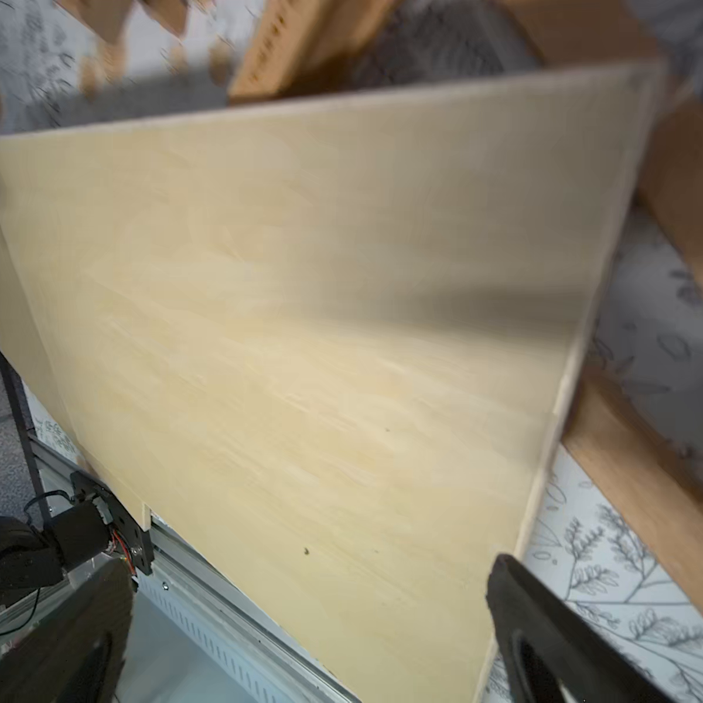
<question>From the wrist cam's point of view, where is the board @ (302, 286) relative to the gripper's aim, horizontally and vertically?
A) left: 0.3 cm / up: 4.1 cm
B) left: 0.3 cm / down: 4.1 cm</question>
<answer>A) left: 0.3 cm / up: 4.1 cm</answer>
<question>How much more forward travel do the fingers need to be level with the board @ (302, 286)?
A) 4.5 cm
B) 32.1 cm
C) 16.7 cm
D) 8.7 cm</question>
<answer>D) 8.7 cm</answer>
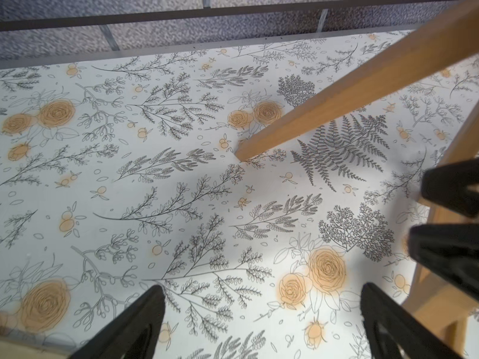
<question>From the wrist cam's point of view, where is the wooden leg @ (477, 23) relative to the gripper's aim, horizontally and vertically?
A) right: 8.6 cm / down: 10.3 cm
B) right: 8.6 cm / up: 10.3 cm
C) left: 8.6 cm / up: 10.3 cm
D) left: 8.6 cm / down: 10.3 cm</question>
<answer>B) right: 8.6 cm / up: 10.3 cm</answer>
<question>How much more forward travel do the fingers need to be level with the wooden leg @ (477, 23)?
A) 3.5 cm
B) 2.1 cm
C) 5.8 cm</question>
<answer>A) 3.5 cm</answer>
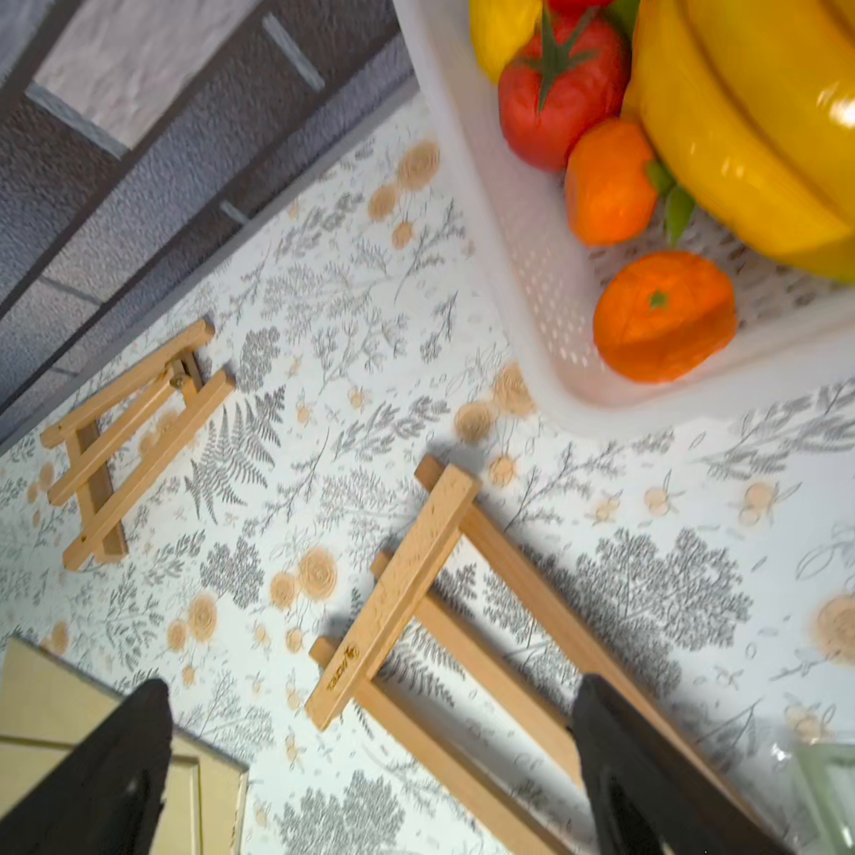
<question>From the wrist cam's point of view, where is the wooden leg @ (505, 817) relative to the gripper's aim, horizontally and vertically?
A) right: 7.7 cm / up: 21.6 cm
B) left: 7.7 cm / down: 21.6 cm
C) left: 7.7 cm / up: 21.6 cm
D) right: 7.7 cm / down: 21.6 cm</question>
<answer>D) right: 7.7 cm / down: 21.6 cm</answer>
<question>How much more forward travel do the fingers need to be level with the wooden leg @ (505, 817)?
A) 8.9 cm
B) 4.7 cm</question>
<answer>A) 8.9 cm</answer>
